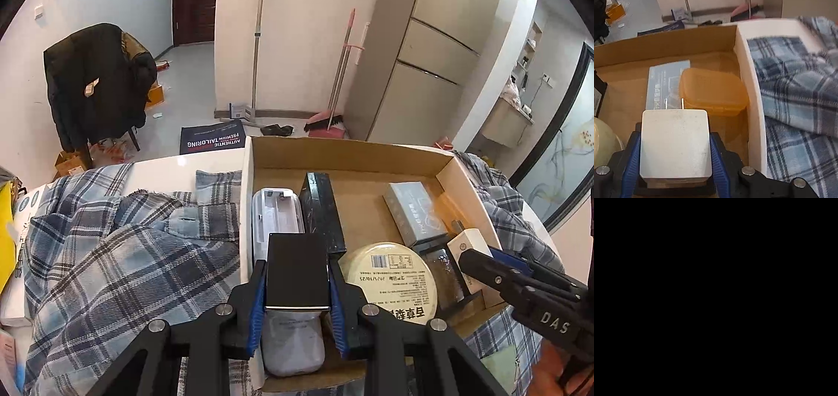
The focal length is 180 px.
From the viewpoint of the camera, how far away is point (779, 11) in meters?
1.097

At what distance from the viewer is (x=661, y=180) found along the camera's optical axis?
0.098m

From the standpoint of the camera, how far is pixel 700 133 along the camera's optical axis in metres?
0.114

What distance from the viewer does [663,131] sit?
0.110 metres

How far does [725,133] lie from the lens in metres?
0.165

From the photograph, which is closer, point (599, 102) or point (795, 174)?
point (795, 174)

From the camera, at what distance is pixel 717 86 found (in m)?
0.159

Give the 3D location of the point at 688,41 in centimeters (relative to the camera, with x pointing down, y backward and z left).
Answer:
(-6.6, -19.7, 3.0)

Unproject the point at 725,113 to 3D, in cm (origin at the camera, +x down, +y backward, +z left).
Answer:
(1.2, -15.9, -0.8)

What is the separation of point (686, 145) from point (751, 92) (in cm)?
7.2

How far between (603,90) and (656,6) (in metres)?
1.934

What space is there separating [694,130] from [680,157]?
0.068ft

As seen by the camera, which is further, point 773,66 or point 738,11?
point 738,11

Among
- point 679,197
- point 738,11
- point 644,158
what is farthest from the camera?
point 738,11

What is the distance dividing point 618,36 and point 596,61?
1636 mm

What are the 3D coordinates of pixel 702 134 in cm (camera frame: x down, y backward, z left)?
(2.3, -11.4, 0.8)

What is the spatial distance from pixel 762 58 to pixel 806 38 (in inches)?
3.74

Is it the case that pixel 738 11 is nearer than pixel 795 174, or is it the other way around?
pixel 795 174

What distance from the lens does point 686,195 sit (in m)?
0.137

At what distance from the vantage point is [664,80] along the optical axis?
0.576ft

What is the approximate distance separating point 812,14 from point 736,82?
122.8cm

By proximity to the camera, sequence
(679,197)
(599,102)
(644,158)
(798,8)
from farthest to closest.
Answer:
(798,8)
(599,102)
(679,197)
(644,158)

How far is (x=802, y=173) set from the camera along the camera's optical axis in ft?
0.473
